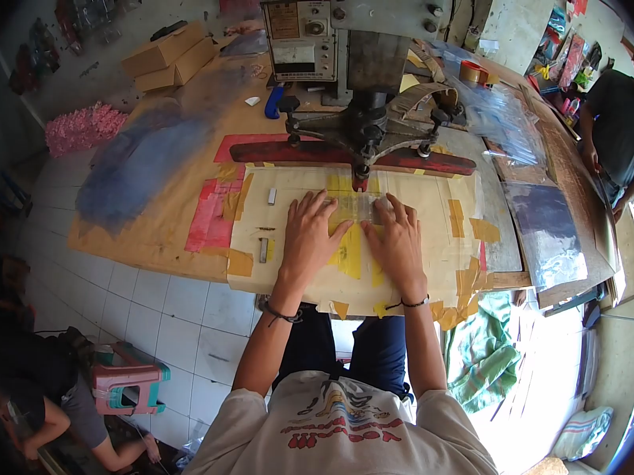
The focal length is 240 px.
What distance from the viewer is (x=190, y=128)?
0.541 m

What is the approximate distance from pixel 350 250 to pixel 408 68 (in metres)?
0.739

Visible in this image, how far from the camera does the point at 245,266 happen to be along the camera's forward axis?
0.405m

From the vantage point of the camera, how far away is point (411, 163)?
41.7cm

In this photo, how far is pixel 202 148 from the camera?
51.5 cm

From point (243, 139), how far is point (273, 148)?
0.161 m

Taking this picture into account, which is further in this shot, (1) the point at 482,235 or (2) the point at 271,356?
(1) the point at 482,235

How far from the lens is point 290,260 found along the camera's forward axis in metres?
0.373

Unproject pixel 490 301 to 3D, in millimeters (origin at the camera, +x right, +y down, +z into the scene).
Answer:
(976, 364, 1079)

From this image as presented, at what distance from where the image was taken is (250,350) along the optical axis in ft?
1.189

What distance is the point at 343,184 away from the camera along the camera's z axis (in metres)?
0.469

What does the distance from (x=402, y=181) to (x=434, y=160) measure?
3.22 inches

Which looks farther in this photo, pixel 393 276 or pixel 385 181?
pixel 385 181

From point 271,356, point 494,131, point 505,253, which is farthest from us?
point 494,131

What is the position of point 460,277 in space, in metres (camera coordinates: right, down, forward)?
(0.263, 0.075, 0.388)

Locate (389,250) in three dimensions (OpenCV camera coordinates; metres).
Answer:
(0.113, 0.021, 0.369)

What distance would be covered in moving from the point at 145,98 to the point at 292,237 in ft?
2.830

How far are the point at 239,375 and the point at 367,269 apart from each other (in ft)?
0.945

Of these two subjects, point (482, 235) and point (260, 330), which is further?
point (482, 235)

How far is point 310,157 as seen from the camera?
1.430 ft

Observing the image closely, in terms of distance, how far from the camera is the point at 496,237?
1.360 feet

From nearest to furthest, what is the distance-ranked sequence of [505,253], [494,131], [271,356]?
[271,356] < [505,253] < [494,131]

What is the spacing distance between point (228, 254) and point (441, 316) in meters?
0.405
